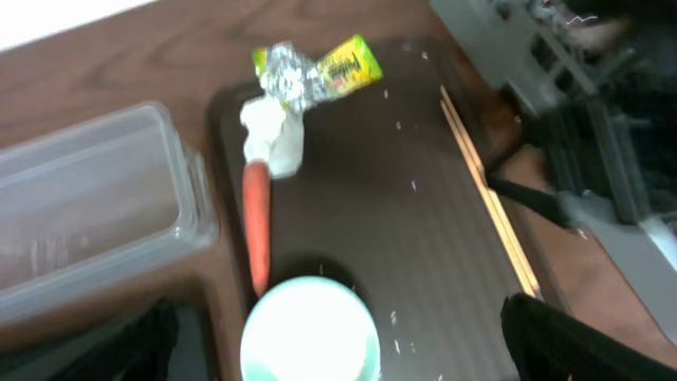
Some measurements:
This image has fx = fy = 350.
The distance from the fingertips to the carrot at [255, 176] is 28.6 centimetres.
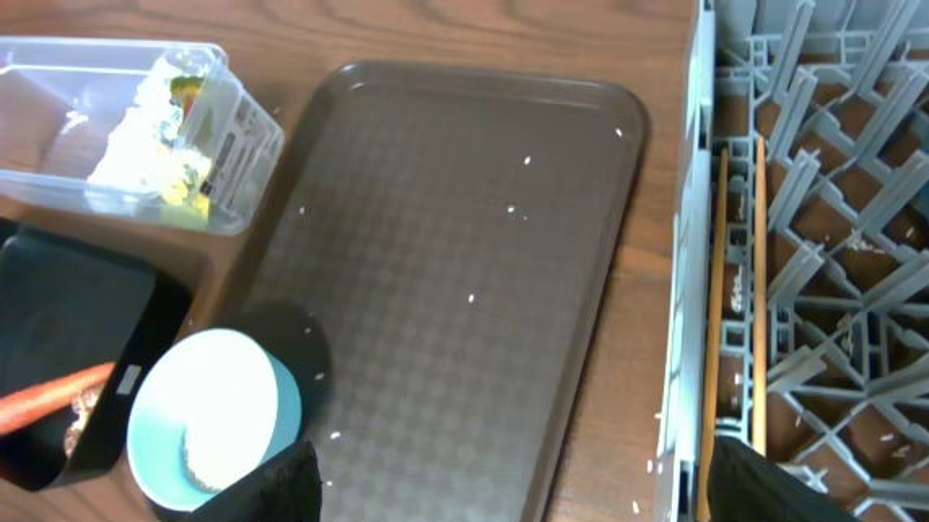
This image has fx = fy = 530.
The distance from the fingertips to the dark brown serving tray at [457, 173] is 35.9 centimetres.
